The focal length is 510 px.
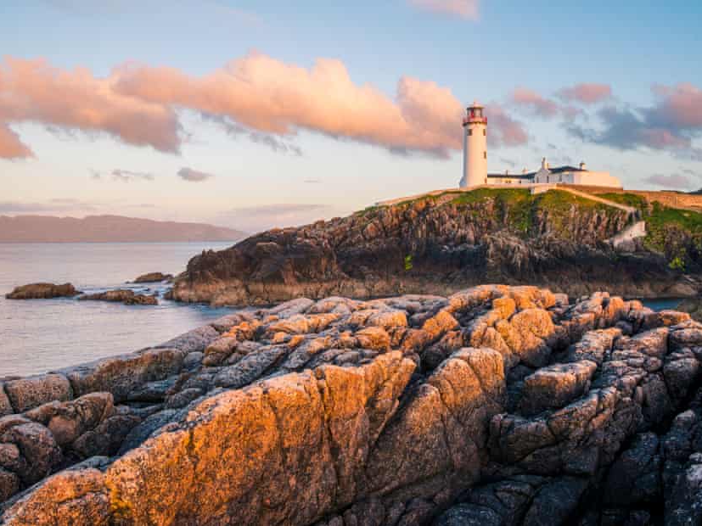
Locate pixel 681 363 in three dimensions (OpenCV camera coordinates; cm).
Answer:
(1188, 362, 1838)

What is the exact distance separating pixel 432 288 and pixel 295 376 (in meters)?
55.5

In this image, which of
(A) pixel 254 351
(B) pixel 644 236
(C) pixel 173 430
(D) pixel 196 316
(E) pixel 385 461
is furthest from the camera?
(B) pixel 644 236

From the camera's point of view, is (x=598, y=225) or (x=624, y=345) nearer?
(x=624, y=345)

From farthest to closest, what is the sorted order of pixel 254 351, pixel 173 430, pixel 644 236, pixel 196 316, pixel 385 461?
pixel 644 236, pixel 196 316, pixel 254 351, pixel 385 461, pixel 173 430

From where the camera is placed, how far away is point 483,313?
23109mm

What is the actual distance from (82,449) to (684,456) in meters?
17.4

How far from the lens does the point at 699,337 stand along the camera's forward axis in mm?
19746

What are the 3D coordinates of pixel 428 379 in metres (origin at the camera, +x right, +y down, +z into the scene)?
(2.65, 4.00, 17.51)

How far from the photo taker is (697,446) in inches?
577

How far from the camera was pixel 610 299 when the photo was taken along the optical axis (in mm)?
26855

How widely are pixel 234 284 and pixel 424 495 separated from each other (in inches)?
2252

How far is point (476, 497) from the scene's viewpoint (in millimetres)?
15505

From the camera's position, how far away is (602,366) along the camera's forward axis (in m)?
19.0

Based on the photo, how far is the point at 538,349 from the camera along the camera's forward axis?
21.8 meters

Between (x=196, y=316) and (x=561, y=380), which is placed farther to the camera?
(x=196, y=316)

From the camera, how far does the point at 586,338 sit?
2101cm

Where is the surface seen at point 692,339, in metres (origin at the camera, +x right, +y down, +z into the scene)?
(13.21, 2.98, 19.78)

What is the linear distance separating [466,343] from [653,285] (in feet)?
192

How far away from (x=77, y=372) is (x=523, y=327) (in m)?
18.1

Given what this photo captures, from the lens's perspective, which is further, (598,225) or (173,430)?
(598,225)

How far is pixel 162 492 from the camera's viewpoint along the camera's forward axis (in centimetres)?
1196

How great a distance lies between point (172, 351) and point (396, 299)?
1347cm
